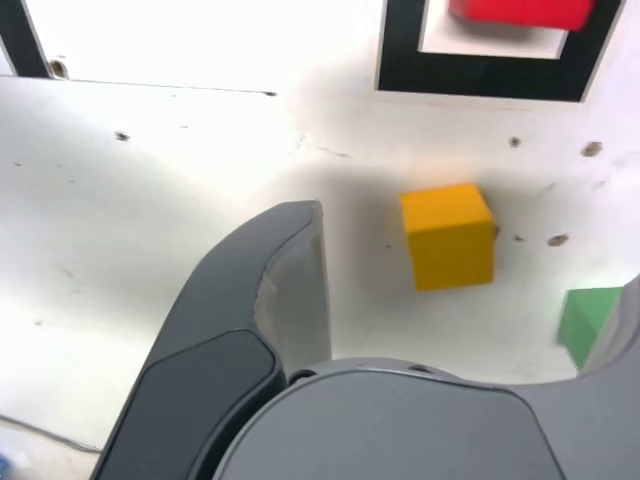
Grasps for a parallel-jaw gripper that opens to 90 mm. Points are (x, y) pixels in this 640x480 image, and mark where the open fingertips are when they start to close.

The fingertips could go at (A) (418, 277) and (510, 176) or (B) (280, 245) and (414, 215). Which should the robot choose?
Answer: A

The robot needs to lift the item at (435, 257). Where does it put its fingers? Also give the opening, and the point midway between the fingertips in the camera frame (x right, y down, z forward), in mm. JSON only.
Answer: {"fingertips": [[386, 235], [502, 219]], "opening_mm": 63, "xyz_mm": [70, -7, 216]}

